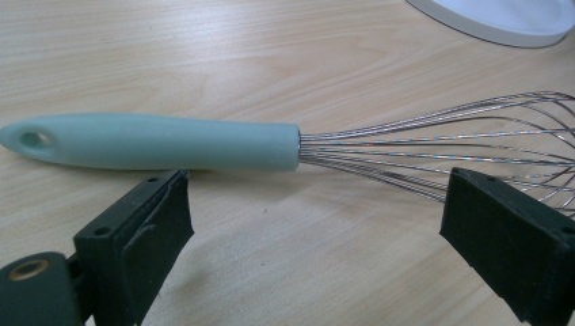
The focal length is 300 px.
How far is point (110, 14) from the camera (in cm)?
19.4
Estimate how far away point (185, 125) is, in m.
0.124
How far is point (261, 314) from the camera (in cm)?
11.4
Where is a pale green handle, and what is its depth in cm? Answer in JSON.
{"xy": [109, 140], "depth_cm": 11.8}
